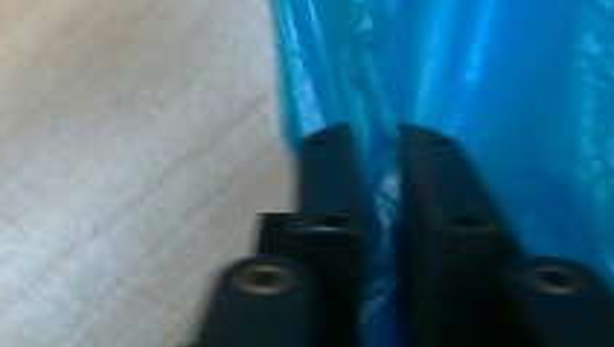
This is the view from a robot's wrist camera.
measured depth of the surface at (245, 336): 6.3 cm
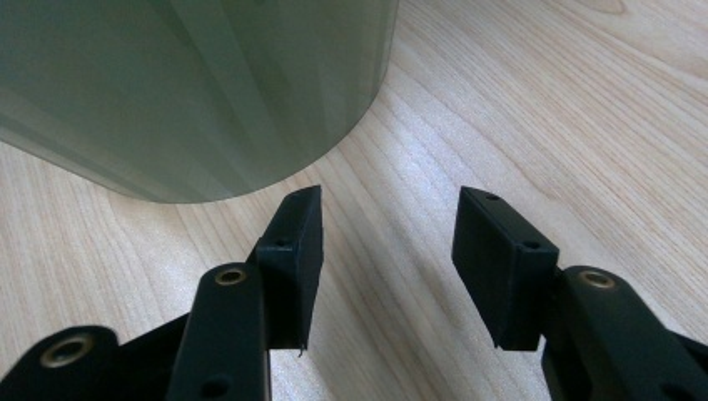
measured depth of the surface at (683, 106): 14.5 cm
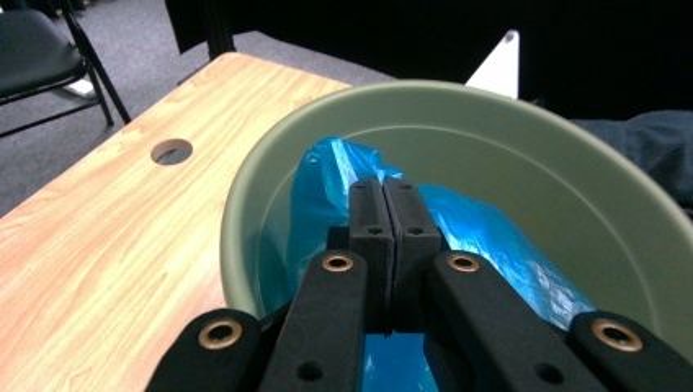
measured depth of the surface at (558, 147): 21.7 cm
